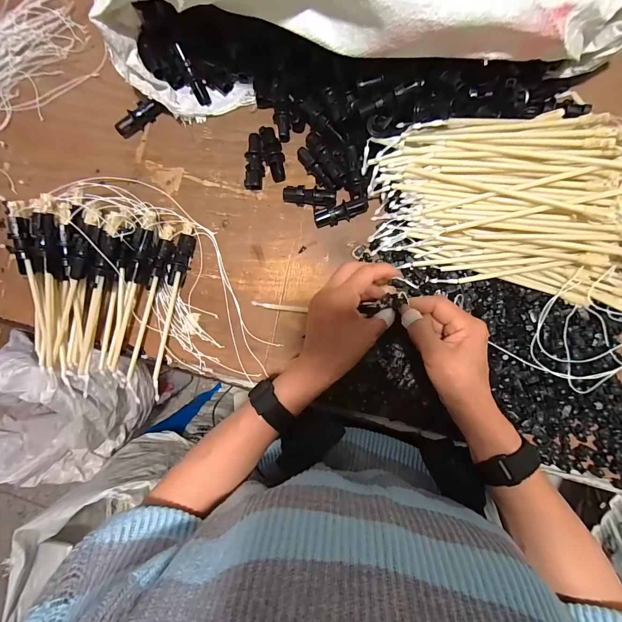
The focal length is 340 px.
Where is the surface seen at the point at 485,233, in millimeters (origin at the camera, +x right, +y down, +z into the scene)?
(191, -86, 373)

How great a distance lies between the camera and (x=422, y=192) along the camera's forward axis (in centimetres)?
38.2

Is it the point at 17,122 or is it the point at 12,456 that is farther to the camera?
the point at 12,456

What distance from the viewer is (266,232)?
0.440m

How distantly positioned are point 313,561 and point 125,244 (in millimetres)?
380

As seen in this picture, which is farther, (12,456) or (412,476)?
(12,456)

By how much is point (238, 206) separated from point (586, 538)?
48.8 centimetres

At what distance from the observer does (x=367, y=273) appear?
0.318m

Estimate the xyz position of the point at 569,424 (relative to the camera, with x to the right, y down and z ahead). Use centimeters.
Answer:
(28.8, 12.6, 37.9)

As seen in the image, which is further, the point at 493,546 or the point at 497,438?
the point at 497,438

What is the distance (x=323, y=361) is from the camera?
31.4 cm

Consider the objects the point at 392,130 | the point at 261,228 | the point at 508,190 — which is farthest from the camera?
the point at 261,228

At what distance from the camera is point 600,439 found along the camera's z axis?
37.5cm

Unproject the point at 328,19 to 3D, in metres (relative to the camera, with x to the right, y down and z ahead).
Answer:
(0.016, -0.268, 0.313)

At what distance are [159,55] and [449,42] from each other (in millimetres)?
337

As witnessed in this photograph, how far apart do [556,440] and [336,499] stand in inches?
11.50

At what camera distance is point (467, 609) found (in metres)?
0.186

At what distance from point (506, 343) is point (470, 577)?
249 millimetres

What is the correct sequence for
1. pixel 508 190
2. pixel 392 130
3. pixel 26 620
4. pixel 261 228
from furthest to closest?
pixel 261 228 → pixel 392 130 → pixel 508 190 → pixel 26 620

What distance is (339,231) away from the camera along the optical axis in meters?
0.432

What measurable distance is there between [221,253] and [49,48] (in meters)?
0.382

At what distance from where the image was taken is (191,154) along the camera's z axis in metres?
0.453

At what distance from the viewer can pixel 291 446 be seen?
315 mm
